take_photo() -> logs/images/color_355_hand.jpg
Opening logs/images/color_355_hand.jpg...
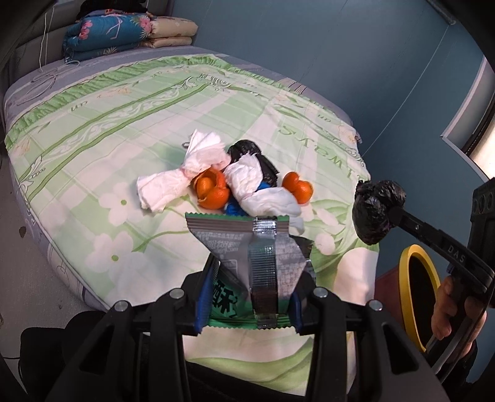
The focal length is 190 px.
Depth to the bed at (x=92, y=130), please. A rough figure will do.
27cm.
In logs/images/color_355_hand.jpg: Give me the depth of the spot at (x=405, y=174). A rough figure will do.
79cm.
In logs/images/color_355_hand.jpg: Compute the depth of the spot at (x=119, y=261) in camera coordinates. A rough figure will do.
17cm.
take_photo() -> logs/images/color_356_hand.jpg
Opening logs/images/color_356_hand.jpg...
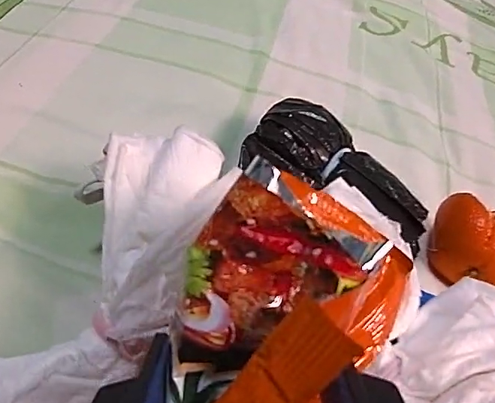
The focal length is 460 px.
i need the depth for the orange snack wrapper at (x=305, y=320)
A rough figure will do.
8cm.
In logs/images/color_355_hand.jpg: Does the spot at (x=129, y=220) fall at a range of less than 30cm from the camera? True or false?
True.
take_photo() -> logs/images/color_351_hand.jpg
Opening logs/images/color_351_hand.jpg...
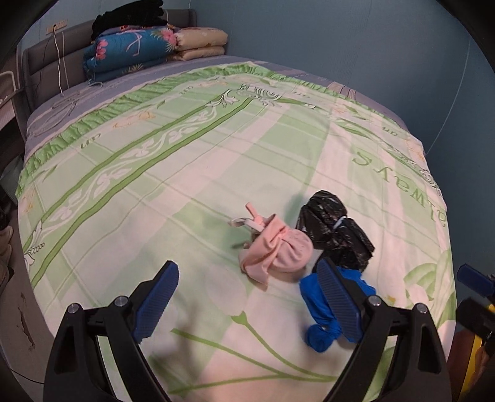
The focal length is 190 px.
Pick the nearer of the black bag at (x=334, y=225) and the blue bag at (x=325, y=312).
The blue bag.
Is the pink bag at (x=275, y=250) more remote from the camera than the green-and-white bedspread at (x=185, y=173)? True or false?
False.
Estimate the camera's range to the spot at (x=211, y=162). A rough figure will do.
29cm.
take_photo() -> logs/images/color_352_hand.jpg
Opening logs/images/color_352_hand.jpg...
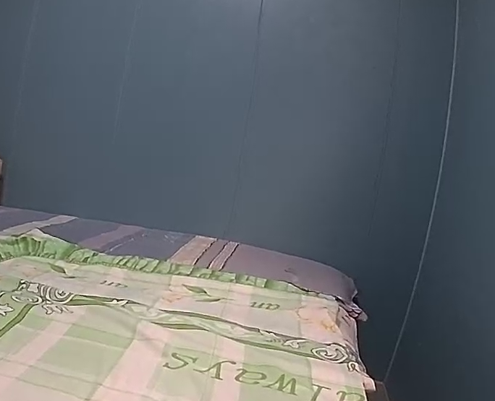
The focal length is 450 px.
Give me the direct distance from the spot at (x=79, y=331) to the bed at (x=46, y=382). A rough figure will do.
19cm.
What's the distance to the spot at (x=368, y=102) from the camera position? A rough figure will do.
185cm.
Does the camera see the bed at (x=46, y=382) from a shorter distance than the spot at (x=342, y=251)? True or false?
True.
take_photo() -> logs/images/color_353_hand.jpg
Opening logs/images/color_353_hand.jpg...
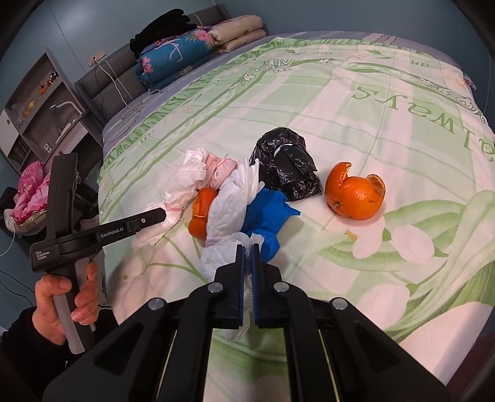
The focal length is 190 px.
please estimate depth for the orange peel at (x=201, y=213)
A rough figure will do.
20cm.
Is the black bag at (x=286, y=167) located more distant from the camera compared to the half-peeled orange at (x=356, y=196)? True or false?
True.
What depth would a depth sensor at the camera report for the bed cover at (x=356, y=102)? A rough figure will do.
27cm.
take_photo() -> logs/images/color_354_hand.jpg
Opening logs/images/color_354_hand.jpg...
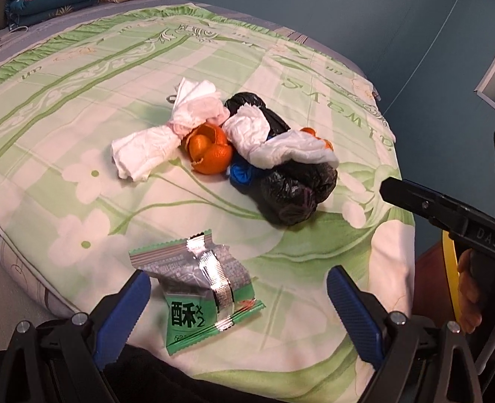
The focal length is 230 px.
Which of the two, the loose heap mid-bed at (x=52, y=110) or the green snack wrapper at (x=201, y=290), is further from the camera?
The loose heap mid-bed.
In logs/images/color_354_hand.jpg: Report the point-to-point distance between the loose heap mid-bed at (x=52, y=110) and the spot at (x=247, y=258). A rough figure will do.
34cm.
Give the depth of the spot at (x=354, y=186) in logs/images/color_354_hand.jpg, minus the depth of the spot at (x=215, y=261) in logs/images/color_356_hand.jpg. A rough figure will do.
23cm.
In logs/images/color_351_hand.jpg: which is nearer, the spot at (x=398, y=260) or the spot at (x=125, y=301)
The spot at (x=125, y=301).
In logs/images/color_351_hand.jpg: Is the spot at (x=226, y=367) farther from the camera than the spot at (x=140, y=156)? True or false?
False.
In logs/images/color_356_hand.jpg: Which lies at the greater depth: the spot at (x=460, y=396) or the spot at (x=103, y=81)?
The spot at (x=103, y=81).
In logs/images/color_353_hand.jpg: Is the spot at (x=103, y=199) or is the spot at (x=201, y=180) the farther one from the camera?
The spot at (x=103, y=199).
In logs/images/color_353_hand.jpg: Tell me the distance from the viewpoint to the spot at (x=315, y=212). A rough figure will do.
19cm.
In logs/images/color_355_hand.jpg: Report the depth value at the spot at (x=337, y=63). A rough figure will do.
111cm.
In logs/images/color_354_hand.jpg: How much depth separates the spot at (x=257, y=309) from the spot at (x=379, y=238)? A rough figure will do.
12cm.
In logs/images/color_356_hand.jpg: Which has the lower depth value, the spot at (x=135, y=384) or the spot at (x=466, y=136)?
The spot at (x=135, y=384).
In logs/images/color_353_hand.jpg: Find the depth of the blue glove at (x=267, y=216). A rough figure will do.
17cm.
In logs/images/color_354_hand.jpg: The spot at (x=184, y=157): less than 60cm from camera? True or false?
True.
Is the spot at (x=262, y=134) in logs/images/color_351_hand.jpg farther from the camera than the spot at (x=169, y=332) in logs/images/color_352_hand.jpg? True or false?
False.
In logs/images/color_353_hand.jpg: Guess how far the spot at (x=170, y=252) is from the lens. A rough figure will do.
22cm.
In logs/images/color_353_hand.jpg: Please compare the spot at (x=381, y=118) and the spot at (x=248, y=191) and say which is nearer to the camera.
The spot at (x=248, y=191).
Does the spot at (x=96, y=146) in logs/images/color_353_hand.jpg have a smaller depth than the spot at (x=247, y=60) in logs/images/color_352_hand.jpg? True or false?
True.
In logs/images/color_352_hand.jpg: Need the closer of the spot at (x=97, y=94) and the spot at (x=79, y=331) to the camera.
The spot at (x=79, y=331).
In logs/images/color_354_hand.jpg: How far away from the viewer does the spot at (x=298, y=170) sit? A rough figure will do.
21cm.
